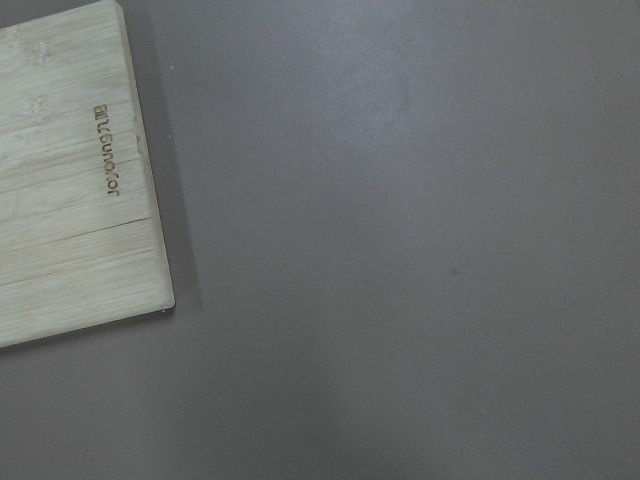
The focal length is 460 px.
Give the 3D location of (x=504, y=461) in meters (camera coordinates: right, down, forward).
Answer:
(0.122, 0.149, 0.308)

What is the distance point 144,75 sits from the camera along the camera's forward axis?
14.26 inches

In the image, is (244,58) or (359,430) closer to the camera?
(359,430)

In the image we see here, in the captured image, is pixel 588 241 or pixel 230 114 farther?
pixel 230 114

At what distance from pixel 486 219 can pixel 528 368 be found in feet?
0.346

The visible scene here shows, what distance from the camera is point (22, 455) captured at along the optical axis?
13.13 inches

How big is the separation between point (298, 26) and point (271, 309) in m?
0.217

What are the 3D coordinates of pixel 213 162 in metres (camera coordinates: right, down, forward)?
(-0.081, -0.057, 0.349)

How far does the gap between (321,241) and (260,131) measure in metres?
0.096

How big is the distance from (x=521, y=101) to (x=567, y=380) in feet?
0.650

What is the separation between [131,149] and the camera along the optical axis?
33.8 centimetres

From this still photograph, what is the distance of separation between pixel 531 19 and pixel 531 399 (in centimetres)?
27.4

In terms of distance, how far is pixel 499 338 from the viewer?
31.8cm

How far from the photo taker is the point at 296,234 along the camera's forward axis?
33.8cm

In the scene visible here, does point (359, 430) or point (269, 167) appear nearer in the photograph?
point (359, 430)

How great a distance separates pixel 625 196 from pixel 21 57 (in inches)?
18.03

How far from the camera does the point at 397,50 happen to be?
0.348 meters

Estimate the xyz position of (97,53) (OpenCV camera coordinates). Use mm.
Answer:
(-169, -140, 349)

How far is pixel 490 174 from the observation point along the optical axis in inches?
13.05

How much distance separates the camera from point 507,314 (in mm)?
319

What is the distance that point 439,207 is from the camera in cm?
33.2
